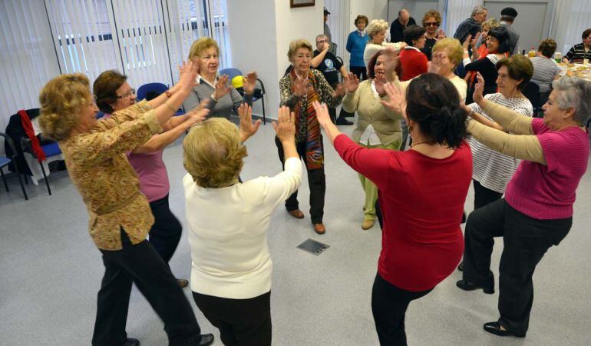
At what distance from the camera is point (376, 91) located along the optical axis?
126 inches

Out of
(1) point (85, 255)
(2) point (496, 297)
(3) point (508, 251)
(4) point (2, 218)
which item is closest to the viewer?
(3) point (508, 251)

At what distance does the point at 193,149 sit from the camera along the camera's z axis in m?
1.48

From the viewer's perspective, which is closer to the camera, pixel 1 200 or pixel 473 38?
pixel 1 200

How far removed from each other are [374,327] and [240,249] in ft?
4.26

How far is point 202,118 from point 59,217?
8.92 feet

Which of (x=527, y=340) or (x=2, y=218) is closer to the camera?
(x=527, y=340)

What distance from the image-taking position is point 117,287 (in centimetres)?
213

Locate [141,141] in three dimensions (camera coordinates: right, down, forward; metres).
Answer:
(-0.62, -0.13, 1.74)

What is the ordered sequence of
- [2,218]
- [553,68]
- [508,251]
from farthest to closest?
[553,68] → [2,218] → [508,251]

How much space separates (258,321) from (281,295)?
1118 millimetres

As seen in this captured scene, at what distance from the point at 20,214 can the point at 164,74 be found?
286 centimetres

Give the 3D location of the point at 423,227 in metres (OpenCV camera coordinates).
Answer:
(0.48, 0.20, 1.62)

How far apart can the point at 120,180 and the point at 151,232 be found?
77 cm

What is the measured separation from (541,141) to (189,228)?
151 centimetres

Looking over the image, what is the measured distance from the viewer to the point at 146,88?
5.59 metres

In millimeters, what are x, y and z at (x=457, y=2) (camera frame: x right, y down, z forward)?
(3104, -3251, 8195)

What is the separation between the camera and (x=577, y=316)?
2553 millimetres

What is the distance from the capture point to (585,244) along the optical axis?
3281mm

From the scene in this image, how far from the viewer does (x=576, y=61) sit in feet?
20.2

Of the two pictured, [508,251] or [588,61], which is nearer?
[508,251]

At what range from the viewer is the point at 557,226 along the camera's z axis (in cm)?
204

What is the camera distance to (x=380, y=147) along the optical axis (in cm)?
329
